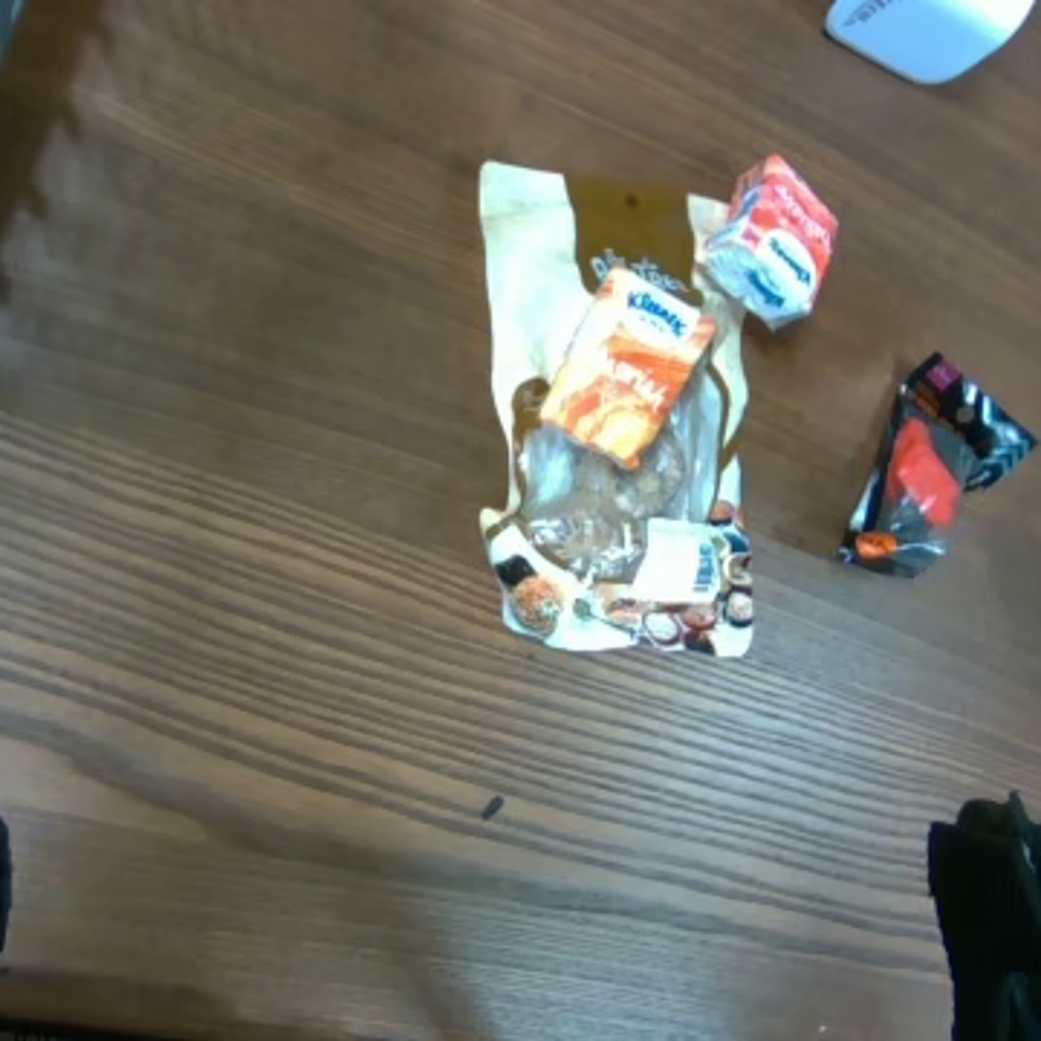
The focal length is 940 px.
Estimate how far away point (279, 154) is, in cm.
40.7
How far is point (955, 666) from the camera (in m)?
0.538
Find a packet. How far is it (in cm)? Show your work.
Location: (952, 446)
Opposite edges: (847, 559), (986, 393)
Span in pixels = sqrt((986 - 847)^2 + (559 - 393)^2) = 217 px
Physical span ≈ 11.5 cm
Distance from the camera = focal length * physical span / span in pixels = 940 * 11.5 / 217 = 49.8 cm
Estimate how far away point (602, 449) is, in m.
0.404
